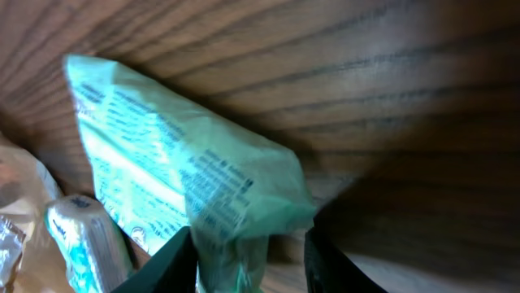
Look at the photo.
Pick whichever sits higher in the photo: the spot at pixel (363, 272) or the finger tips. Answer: the finger tips
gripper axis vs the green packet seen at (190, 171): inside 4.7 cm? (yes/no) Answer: yes
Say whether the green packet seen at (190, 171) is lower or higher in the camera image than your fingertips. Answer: higher
